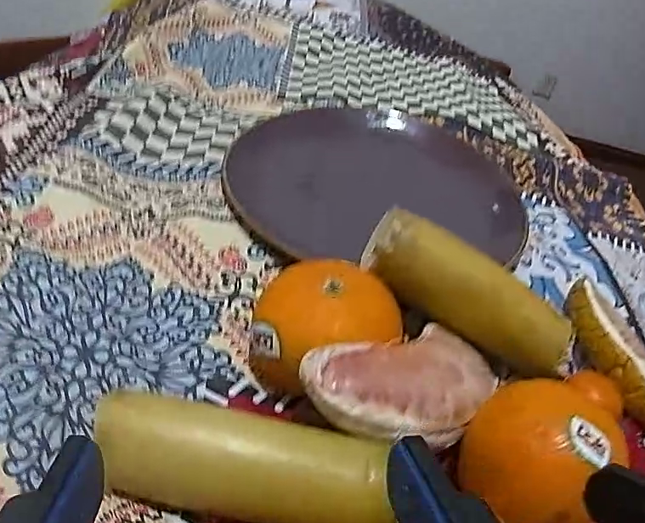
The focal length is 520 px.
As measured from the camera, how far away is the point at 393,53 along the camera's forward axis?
60.4cm

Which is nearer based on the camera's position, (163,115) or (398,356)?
(398,356)

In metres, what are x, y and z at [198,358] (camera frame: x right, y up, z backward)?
(-0.051, -0.040, -0.209)

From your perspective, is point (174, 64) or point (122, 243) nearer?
point (122, 243)

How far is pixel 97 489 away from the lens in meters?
0.096

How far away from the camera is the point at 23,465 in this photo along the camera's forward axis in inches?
5.80

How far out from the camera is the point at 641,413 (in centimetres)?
21.8

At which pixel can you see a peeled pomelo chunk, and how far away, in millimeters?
(399, 385), 180 millimeters

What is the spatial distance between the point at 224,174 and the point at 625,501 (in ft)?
0.857

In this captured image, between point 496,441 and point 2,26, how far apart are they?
1.660m

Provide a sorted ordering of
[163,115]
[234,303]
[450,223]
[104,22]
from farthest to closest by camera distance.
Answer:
[104,22] → [163,115] → [450,223] → [234,303]

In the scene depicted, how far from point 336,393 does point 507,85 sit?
622 mm

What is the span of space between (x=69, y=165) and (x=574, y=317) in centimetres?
29.6

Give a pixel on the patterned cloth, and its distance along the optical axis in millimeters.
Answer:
(39, 306), 203 millimeters

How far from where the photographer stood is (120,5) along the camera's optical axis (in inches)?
51.08

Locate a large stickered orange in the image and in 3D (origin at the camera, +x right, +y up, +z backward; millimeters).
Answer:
[533,456], at (69, -60, -150)

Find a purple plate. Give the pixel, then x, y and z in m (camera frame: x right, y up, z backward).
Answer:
(328, 180), at (0.004, 0.051, -0.330)

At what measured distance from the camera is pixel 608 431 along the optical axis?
0.510 feet

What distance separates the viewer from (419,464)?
9.8 centimetres

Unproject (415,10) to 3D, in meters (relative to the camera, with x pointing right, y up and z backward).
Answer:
(0.307, 0.779, -1.478)

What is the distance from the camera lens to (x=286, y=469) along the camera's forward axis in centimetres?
14.8
